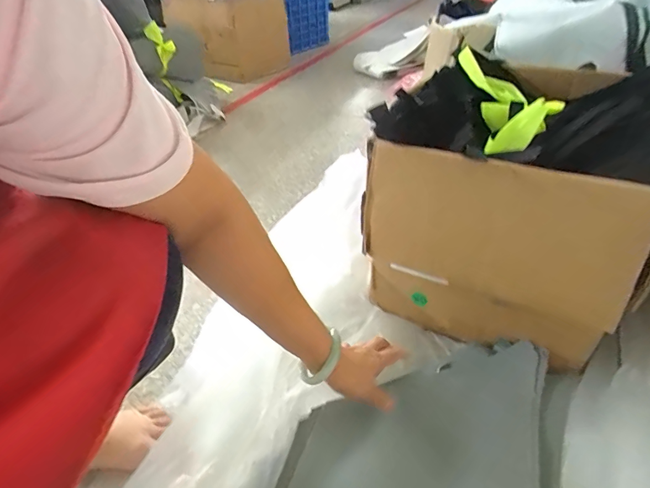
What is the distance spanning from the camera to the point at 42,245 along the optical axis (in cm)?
26.8

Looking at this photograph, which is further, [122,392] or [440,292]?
[440,292]

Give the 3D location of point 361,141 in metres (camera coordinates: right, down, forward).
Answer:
(0.125, -0.353, 1.397)

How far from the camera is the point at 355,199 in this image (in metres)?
0.982

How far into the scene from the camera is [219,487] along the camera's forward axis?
46.7cm

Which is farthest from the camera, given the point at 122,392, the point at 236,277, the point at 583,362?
the point at 583,362

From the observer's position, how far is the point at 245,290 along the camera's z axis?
40.8cm

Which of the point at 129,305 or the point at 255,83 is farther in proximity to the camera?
the point at 255,83

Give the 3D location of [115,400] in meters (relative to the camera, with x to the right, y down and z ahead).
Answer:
(-0.146, 0.109, 0.283)

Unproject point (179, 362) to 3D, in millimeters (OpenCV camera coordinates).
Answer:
(-247, 201, 689)

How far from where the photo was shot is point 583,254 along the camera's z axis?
1.580ft

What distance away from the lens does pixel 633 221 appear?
452 mm

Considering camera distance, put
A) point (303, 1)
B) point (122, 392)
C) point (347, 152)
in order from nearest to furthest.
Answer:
point (122, 392) → point (347, 152) → point (303, 1)

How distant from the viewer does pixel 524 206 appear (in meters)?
0.505

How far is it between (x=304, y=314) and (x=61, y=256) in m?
0.243

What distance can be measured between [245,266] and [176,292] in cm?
7.4

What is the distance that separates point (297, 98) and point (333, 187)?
38.99 inches

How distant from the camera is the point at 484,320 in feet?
1.996

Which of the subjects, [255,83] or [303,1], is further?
[303,1]

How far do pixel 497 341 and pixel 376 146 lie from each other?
356 millimetres

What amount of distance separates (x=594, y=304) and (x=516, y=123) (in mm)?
352

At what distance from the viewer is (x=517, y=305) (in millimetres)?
557

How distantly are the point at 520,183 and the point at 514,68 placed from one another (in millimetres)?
515
